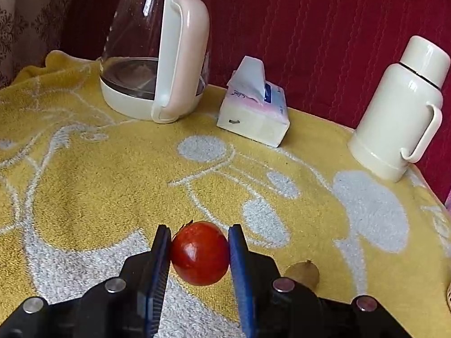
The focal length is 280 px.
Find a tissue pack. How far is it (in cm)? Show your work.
Position in the image: (254, 111)
Edges: (227, 89), (287, 111)
Apparent span = sqrt((287 - 227)^2 + (111 - 89)^2) = 64 px
Physical span: about 8.7 cm
Distance from the camera = focal length * physical span / apparent span = 280 * 8.7 / 64 = 38.1 cm
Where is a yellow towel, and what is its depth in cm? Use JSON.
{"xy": [32, 180], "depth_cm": 20.4}
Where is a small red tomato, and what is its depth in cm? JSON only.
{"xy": [200, 252], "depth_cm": 11.4}
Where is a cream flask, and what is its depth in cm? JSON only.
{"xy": [402, 111], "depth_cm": 34.0}
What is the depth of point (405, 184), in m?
0.40
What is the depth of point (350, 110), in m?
0.85
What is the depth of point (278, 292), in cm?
7.6
